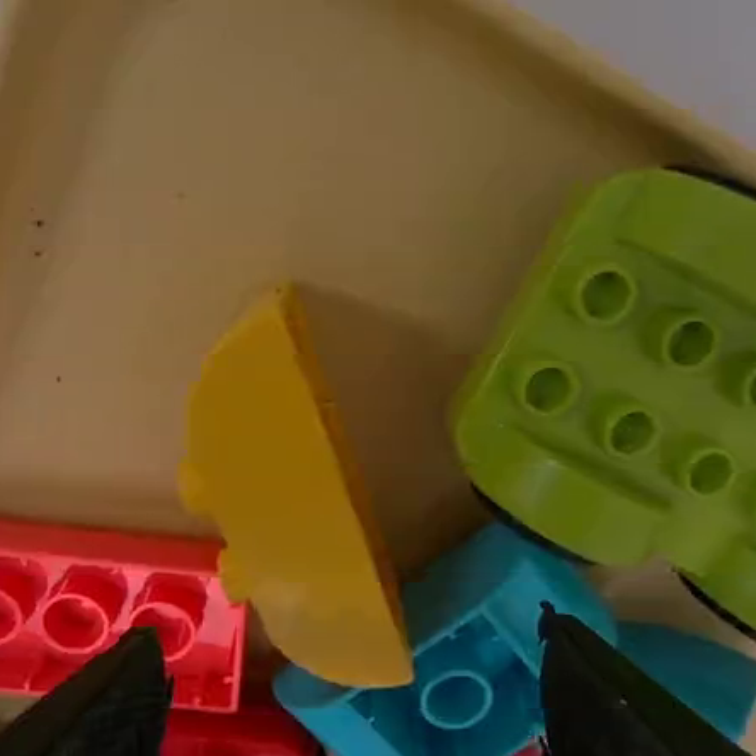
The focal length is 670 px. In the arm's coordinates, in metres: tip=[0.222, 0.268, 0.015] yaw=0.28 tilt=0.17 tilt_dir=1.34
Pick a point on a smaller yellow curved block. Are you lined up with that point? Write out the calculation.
Smaller yellow curved block: at (295, 511)
Spot straight below the gripper: (349, 617)
Gap right in the image ≈ -0.008 m
Gap up in the image ≈ 0.018 m
Image right, in the arm's axes = (cos(yaw), sin(yaw)) = (cos(0.28), sin(0.28)) = (0.961, 0.276)
Image up, in the arm's axes = (-sin(yaw), cos(yaw)) = (-0.276, 0.961)
Move = gap right * image right + gap up * image up = -0.008 * (0.961, 0.276) + 0.018 * (-0.276, 0.961) = (-0.013, 0.015) m
Goal = tip + move = (0.222, 0.268) + (-0.013, 0.015) = (0.209, 0.283) m
Distance to move = sqrt((-0.013)^2 + 0.015^2) = 0.01985 m
Lined up (within 0.02 m)? 0.01985 < 0.02, so yes
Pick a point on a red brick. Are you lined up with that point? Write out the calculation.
Red brick: at (74, 596)
Spot straight below the gripper: (349, 617)
Gap right in the image ≈ -0.050 m
Gap up in the image ≈ -0.007 m (measured in the arm's xy plane; from this camera angle, the point appears above the landing spot)
Image right, in the arm's axes = (cos(yaw), sin(yaw)) = (cos(0.28), sin(0.28)) = (0.961, 0.276)
Image up, in the arm's axes = (-sin(yaw), cos(yaw)) = (-0.276, 0.961)
Move = gap right * image right + gap up * image up = -0.050 * (0.961, 0.276) + (-0.007) * (-0.276, 0.961) = (-0.046, -0.021) m
Goal = tip + move = (0.222, 0.268) + (-0.046, -0.021) = (0.176, 0.247) m
Distance to move = sqrt((-0.046)^2 + (-0.021)^2) = 0.051 m
Lined up (within 0.02 m)? 0.051 >= 0.02, so no
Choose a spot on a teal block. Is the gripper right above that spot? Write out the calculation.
Teal block: at (474, 680)
Spot straight below the gripper: (349, 617)
Gap right in the image ≈ 0.024 m
Gap up in the image ≈ -0.022 m
Image right, in the arm's axes = (cos(yaw), sin(yaw)) = (cos(0.28), sin(0.28)) = (0.961, 0.276)
Image up, in the arm's axes = (-sin(yaw), cos(yaw)) = (-0.276, 0.961)
Move = gap right * image right + gap up * image up = 0.024 * (0.961, 0.276) + (-0.022) * (-0.276, 0.961) = (0.029, -0.015) m
Goal = tip + move = (0.222, 0.268) + (0.029, -0.015) = (0.251, 0.253) m
Distance to move = sqrt(0.029^2 + (-0.015)^2) = 0.033 m
Lined up (within 0.02 m)? 0.033 >= 0.02, so no
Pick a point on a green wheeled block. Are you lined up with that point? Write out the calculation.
Green wheeled block: at (678, 373)
Spot straight below the gripper: (349, 617)
Gap right in the image ≈ 0.052 m
Gap up in the image ≈ 0.036 m
Image right, in the arm's axes = (cos(yaw), sin(yaw)) = (cos(0.28), sin(0.28)) = (0.961, 0.276)
Image up, in the arm's axes = (-sin(yaw), cos(yaw)) = (-0.276, 0.961)
Move = gap right * image right + gap up * image up = 0.052 * (0.961, 0.276) + 0.036 * (-0.276, 0.961) = (0.040, 0.049) m
Goal = tip + move = (0.222, 0.268) + (0.040, 0.049) = (0.262, 0.317) m
Distance to move = sqrt(0.040^2 + 0.049^2) = 0.063 m
Lined up (within 0.02 m)? 0.063 >= 0.02, so no
